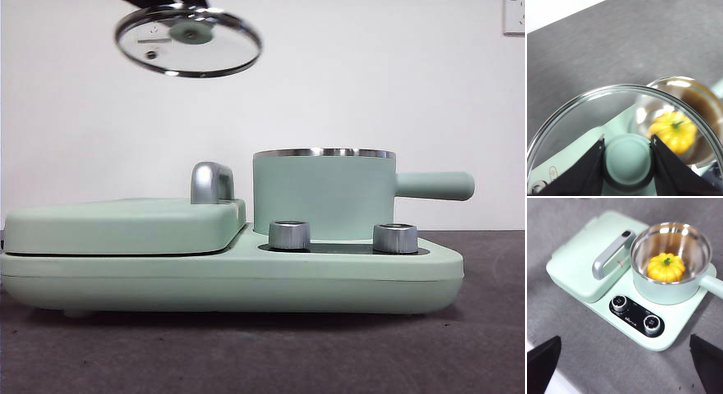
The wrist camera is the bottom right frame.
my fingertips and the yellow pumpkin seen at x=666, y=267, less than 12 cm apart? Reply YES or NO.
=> NO
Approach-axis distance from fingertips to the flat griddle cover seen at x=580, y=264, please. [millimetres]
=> 341 mm
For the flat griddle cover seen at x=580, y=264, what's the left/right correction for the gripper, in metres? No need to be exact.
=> 0.11 m left
